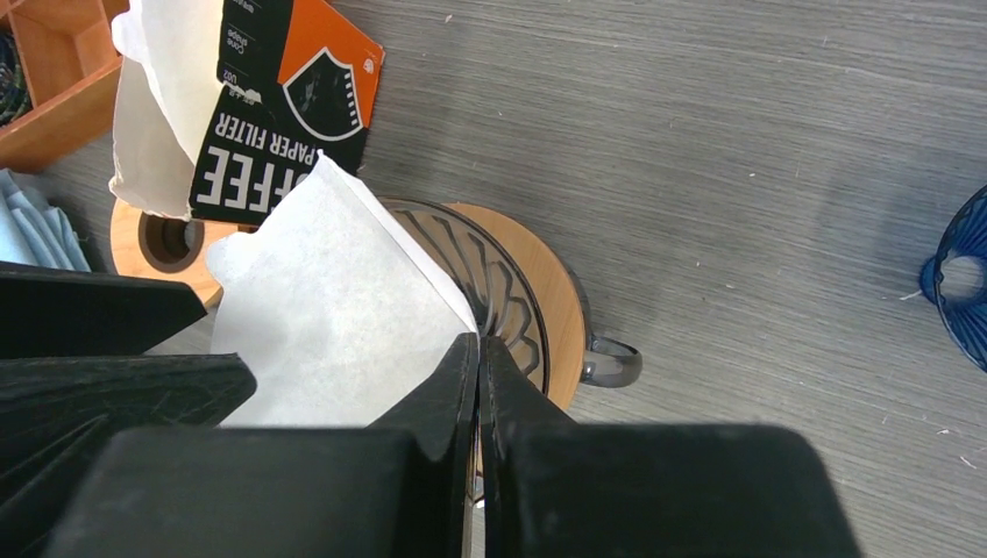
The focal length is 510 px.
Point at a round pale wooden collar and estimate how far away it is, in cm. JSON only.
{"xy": [539, 264], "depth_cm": 20.9}
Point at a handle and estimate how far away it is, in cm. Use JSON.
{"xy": [611, 359], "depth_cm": 22.9}
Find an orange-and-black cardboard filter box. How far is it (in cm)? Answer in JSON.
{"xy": [299, 61], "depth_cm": 27.4}
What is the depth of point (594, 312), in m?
0.308
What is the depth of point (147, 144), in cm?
25.8
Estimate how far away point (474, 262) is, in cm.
18.2
